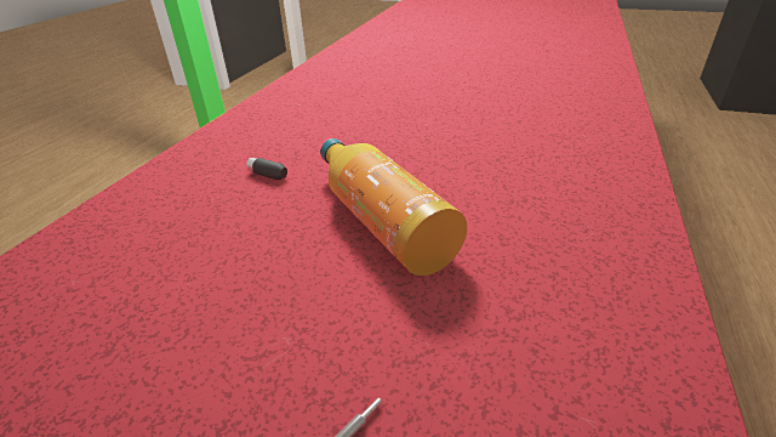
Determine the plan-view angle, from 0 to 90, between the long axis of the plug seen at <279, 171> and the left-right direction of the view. 28 deg.
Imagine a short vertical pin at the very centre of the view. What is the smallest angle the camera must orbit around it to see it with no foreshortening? 35 deg.
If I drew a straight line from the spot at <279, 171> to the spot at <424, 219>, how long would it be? 24.4cm.
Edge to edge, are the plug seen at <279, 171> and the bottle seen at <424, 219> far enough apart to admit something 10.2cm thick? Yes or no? No.
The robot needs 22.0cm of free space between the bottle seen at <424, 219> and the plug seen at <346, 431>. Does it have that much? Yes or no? No.
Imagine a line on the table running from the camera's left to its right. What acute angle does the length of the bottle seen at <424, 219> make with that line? 59 deg.
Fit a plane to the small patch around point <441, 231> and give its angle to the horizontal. 90 deg.
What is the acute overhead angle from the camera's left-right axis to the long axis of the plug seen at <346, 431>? 48 deg.
